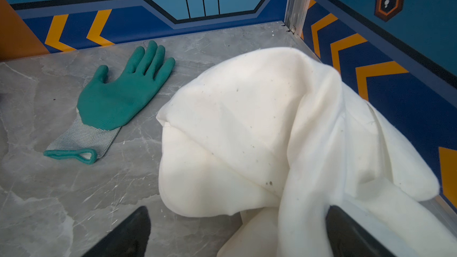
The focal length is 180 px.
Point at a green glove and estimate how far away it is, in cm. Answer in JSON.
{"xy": [111, 102], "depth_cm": 25.7}
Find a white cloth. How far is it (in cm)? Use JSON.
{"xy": [273, 138], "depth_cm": 15.1}
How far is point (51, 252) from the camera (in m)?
0.17
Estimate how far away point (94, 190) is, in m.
0.20
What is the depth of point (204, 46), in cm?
38.6
